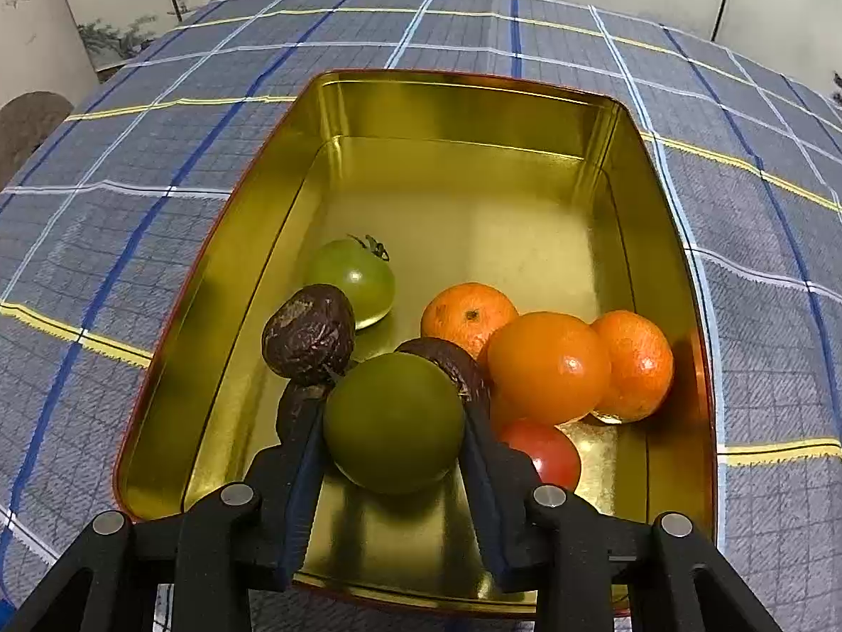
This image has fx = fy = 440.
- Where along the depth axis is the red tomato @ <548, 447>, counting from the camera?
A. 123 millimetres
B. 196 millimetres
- A.
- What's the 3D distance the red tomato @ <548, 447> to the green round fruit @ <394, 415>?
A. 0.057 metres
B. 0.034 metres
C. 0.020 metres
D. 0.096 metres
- A.
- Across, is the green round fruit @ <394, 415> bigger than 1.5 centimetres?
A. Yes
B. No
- A.
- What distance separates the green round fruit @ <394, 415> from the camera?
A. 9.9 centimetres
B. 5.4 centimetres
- A.
